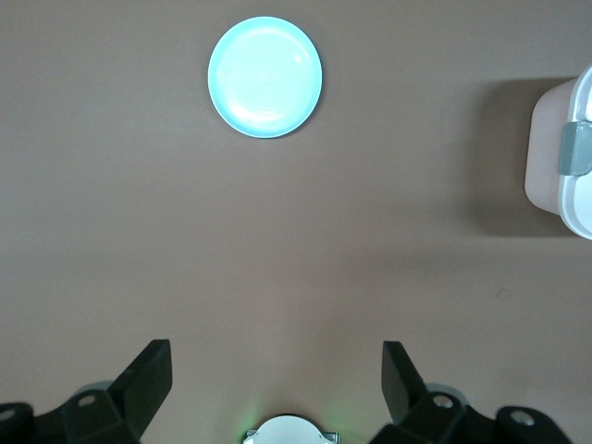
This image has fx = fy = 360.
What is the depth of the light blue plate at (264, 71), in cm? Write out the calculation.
Physical size ≈ 18.4 cm
Opposite edges: (208, 77), (321, 77)
Apparent size = 321 - 208 = 113 px
Depth = focal length × physical size / apparent size = 360 × 18.4 / 113 = 58.6 cm
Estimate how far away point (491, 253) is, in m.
0.627
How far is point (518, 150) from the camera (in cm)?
59.1
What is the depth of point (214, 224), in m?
0.645
